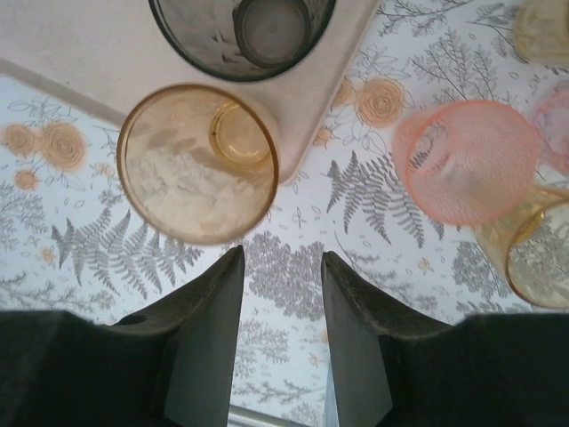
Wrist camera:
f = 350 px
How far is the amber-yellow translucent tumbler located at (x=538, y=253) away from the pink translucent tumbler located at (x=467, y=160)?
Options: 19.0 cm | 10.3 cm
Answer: 19.0 cm
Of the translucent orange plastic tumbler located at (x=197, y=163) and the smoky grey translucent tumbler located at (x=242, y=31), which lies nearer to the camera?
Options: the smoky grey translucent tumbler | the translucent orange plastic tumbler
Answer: the translucent orange plastic tumbler
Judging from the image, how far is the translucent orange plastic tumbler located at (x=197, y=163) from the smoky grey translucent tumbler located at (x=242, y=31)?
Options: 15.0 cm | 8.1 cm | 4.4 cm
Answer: 15.0 cm
